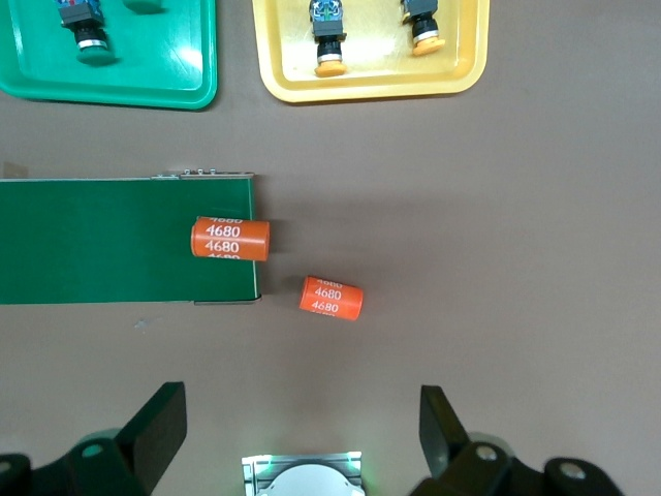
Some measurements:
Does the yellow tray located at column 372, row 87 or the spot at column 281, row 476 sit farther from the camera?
spot at column 281, row 476
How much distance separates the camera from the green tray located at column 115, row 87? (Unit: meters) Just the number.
0.475
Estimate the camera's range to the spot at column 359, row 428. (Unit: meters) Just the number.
0.652
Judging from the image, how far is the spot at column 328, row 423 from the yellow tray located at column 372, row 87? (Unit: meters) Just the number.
0.507
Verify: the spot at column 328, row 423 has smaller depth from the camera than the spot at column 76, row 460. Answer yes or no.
No
